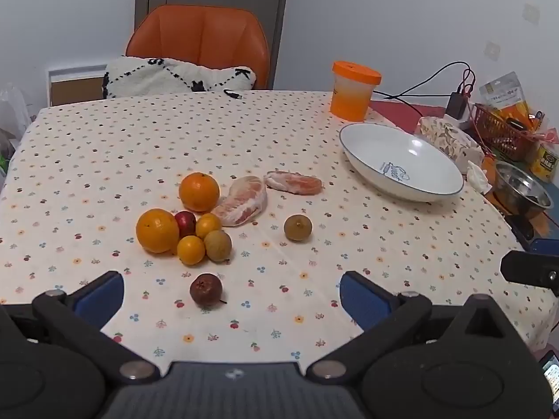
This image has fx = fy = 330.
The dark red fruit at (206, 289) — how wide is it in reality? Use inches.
1.0in
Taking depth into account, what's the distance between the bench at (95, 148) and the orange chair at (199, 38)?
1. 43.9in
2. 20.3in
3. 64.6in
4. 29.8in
4
